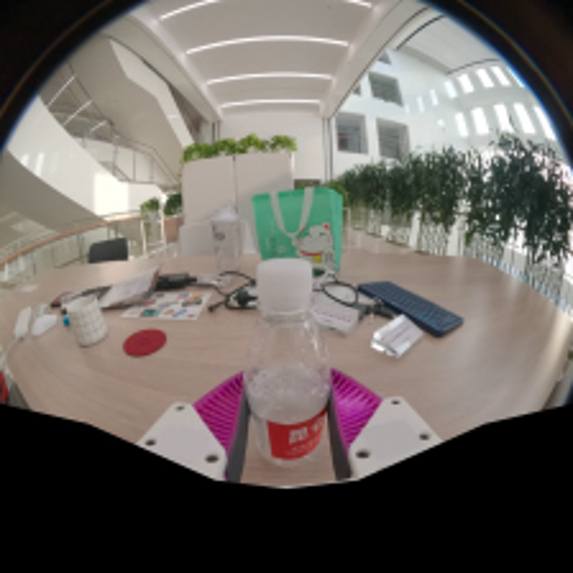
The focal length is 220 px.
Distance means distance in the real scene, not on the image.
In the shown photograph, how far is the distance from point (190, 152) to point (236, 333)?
306.6 centimetres

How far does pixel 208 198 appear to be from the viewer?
2.631m

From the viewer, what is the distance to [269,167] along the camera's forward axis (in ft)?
8.348

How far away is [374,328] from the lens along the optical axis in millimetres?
375

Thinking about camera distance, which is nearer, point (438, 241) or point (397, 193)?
point (438, 241)

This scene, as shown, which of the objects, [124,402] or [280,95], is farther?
[280,95]

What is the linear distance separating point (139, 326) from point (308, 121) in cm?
841.0

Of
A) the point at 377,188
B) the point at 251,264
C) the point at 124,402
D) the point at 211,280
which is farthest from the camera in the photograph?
the point at 377,188

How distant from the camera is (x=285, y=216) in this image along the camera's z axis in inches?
24.00

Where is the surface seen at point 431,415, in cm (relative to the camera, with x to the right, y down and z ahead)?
(16.1, 14.6, 17.7)

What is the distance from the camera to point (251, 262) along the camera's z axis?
2.828 ft

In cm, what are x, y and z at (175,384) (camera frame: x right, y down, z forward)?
(-14.5, 12.9, 24.1)

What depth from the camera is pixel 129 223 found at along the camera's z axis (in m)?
3.616

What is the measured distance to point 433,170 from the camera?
200.9 centimetres

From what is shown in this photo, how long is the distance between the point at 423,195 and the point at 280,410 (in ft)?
10.265

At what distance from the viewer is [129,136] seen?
3.009 m

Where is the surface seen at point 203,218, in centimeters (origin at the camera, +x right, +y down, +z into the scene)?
(-111.7, -88.0, 271.9)

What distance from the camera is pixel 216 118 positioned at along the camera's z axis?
6.046 meters

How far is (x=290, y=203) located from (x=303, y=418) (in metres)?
0.578

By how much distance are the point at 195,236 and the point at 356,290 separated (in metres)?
0.858

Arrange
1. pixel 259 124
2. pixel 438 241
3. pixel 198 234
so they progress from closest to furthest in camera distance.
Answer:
pixel 198 234 → pixel 438 241 → pixel 259 124

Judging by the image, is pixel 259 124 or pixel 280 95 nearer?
pixel 280 95

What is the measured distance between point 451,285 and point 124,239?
1996mm
